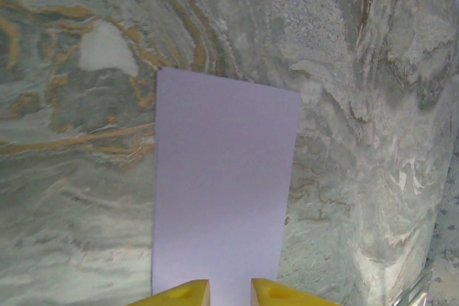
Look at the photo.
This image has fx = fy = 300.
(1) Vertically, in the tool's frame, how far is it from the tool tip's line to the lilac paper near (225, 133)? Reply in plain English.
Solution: Around 2.8 cm up, I think.
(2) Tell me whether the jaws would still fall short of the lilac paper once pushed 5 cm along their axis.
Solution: yep
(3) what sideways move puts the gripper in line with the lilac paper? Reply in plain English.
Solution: Something like 0.2 cm to the left.
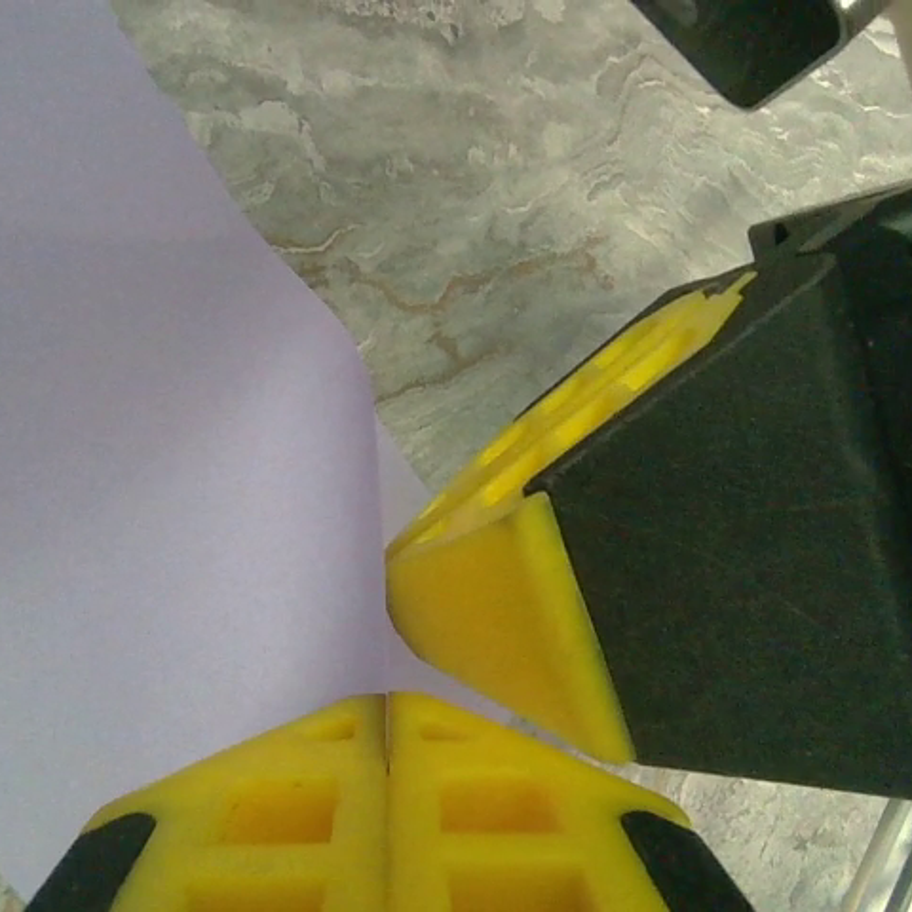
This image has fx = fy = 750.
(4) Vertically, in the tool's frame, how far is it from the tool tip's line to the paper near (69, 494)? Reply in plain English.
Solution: Around 1.3 cm up, I think.
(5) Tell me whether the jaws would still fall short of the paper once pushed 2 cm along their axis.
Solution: yep
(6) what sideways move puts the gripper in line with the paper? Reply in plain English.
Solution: Something like 5.2 cm to the left.
